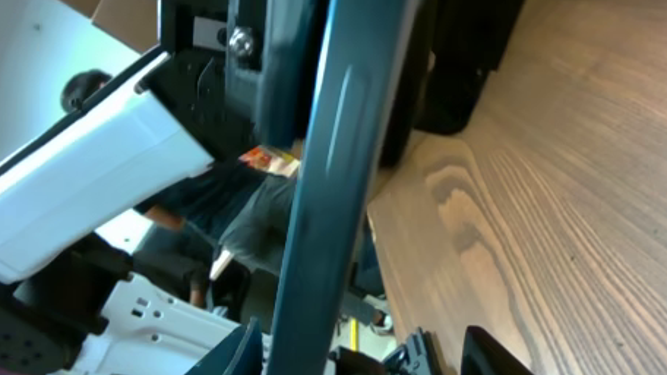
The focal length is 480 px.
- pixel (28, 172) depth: 274 mm
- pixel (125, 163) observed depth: 265 mm
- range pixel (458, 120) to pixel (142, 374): 339 mm
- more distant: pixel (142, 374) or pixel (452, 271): pixel (452, 271)
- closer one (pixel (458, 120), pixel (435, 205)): pixel (458, 120)
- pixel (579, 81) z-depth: 601 mm
